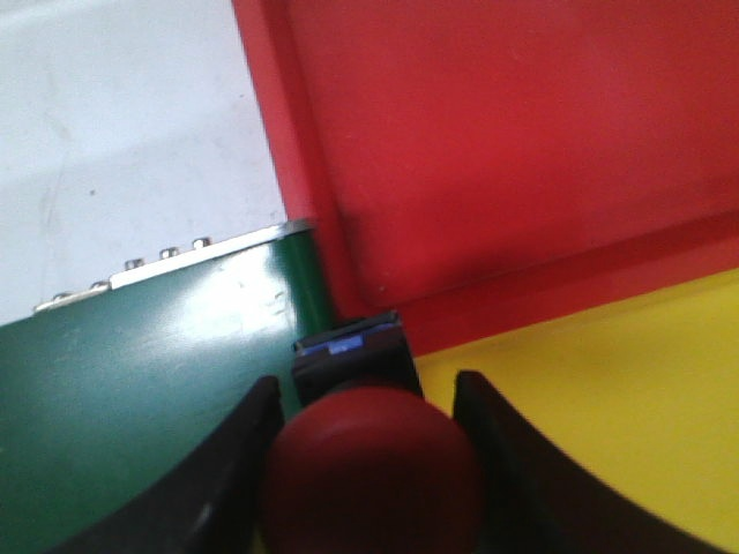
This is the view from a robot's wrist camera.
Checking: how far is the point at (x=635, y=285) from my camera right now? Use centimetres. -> 25.8cm
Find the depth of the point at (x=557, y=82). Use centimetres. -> 29.3cm
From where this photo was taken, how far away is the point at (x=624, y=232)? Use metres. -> 0.288m
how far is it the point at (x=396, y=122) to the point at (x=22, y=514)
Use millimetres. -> 236mm
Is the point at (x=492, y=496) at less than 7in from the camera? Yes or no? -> Yes
